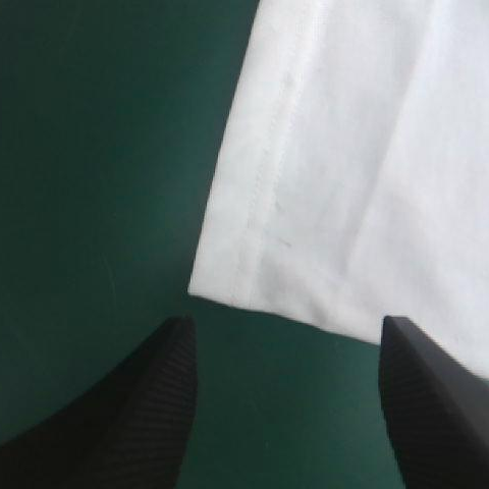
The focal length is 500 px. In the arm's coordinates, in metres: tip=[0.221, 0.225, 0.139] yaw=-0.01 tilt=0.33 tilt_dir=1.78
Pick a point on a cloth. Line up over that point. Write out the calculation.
Cloth: at (412, 165)
Going straight down, the gripper lands at: (292, 308)
Gap right in the image ≈ 0.039 m
Gap up in the image ≈ 0.049 m
Image right, in the arm's axes = (cos(yaw), sin(yaw)) = (cos(-0.01), sin(-0.01)) = (1.000, -0.010)
Image up, in the arm's axes = (-sin(yaw), cos(yaw)) = (0.010, 1.000)
Move = gap right × image right + gap up × image up = 0.039 × (1.000, -0.010) + 0.049 × (0.010, 1.000) = (0.039, 0.049) m
Target = tip + move = (0.221, 0.225) + (0.039, 0.049) = (0.260, 0.274) m
Distance to move = √(0.039² + 0.049²) = 0.063 m
Lined up already (within 0.02 m)? 0.063 ≥ 0.02, so no
